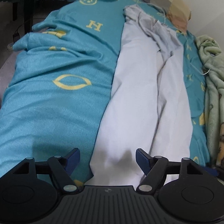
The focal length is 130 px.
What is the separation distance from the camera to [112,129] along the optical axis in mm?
207

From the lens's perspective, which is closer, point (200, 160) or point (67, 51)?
point (67, 51)

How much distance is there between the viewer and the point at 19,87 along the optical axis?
191 millimetres

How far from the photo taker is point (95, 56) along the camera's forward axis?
256mm

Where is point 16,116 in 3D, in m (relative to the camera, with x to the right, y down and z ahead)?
(-0.154, 0.005, 0.168)

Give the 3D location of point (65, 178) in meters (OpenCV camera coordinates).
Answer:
(-0.028, 0.040, 0.066)

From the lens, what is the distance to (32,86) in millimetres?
193

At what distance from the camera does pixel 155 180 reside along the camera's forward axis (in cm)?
6.5

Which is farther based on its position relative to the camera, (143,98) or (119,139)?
(143,98)

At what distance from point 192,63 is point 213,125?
0.345 m

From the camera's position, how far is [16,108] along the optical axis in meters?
0.179

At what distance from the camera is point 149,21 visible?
37.5cm

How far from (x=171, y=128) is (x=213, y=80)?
508mm

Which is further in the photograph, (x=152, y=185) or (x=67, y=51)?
(x=67, y=51)

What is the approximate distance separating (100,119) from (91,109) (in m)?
0.022

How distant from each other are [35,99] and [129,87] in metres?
0.172

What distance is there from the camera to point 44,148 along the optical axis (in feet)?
0.555
